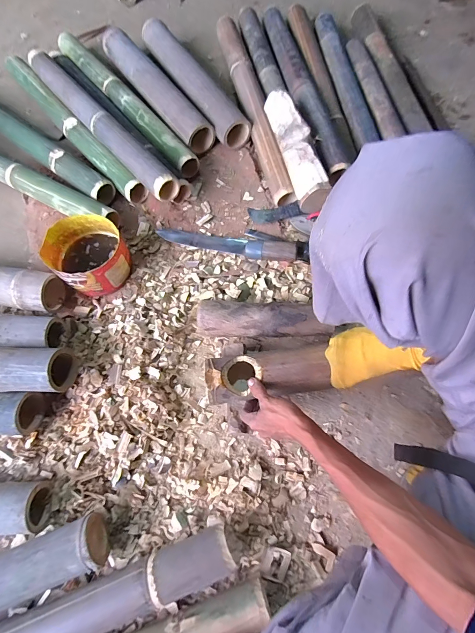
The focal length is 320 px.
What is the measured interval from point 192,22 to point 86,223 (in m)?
0.81

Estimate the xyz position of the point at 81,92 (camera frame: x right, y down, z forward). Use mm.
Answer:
(-373, -535, 764)

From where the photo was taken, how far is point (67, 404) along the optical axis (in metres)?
0.61

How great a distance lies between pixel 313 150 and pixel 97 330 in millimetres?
575

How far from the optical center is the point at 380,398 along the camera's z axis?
597 millimetres

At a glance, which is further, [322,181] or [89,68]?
[89,68]

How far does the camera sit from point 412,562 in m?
0.28

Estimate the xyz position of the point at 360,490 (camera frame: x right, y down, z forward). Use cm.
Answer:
(13.2, 18.8, 34.4)

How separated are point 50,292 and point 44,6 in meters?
1.02

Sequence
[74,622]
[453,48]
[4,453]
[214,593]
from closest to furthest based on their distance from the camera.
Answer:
[74,622] → [214,593] → [4,453] → [453,48]

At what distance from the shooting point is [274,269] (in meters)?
0.69

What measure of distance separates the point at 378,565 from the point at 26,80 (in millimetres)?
1243

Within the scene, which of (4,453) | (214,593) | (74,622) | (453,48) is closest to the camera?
(74,622)

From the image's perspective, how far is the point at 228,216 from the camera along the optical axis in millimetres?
736

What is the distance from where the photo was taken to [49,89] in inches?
32.52

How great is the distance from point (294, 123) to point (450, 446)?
0.65 metres

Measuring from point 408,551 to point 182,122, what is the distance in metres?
0.86

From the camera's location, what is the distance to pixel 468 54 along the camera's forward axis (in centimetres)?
83.3

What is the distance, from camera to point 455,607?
0.816ft

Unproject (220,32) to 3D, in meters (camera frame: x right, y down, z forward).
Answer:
(-0.047, -0.784, 0.882)

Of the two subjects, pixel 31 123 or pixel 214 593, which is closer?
pixel 214 593

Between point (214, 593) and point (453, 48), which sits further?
point (453, 48)

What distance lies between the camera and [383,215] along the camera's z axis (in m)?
0.17
